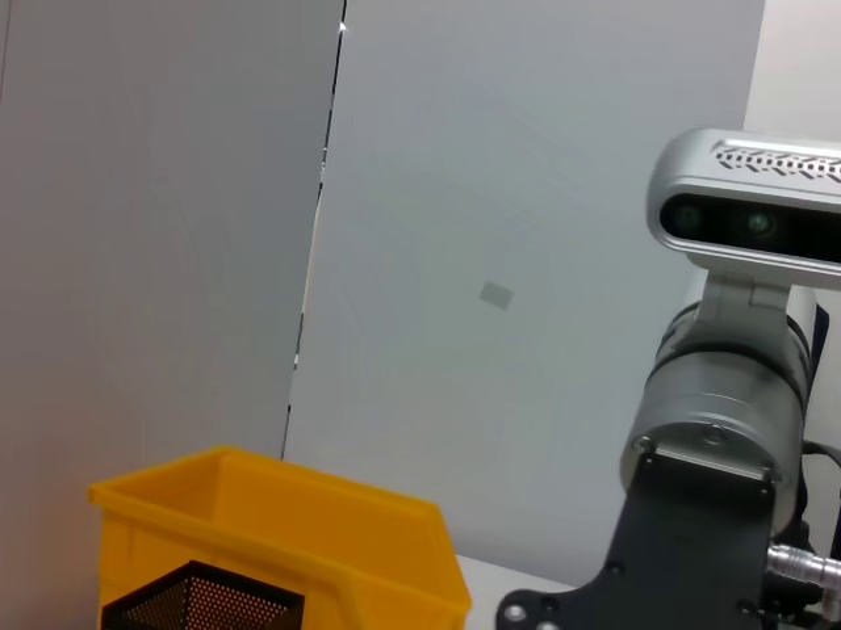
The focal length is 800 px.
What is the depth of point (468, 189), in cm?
79.1
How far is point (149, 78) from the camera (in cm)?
55.5
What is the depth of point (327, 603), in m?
0.437
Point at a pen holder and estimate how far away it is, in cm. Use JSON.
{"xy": [197, 605], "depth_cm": 43.5}
